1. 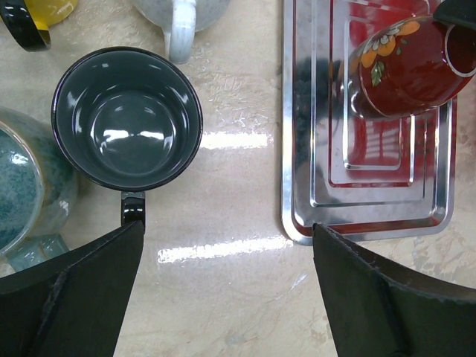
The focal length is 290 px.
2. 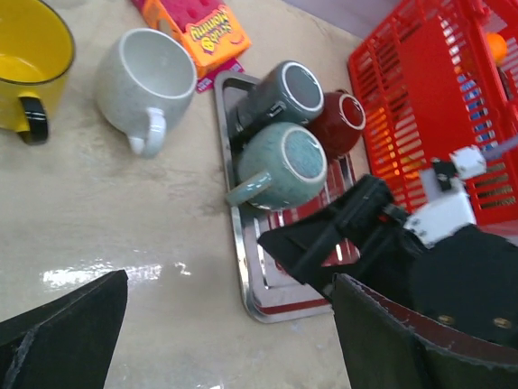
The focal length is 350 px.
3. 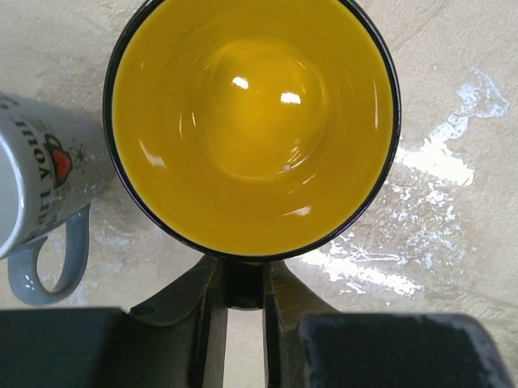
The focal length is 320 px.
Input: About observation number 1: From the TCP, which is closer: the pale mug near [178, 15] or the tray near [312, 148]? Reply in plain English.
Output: I'd say the pale mug.
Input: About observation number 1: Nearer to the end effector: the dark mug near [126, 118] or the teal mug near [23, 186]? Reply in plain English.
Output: It's the teal mug.
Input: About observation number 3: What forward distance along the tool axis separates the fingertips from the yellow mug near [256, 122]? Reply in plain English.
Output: Estimated 36 mm.
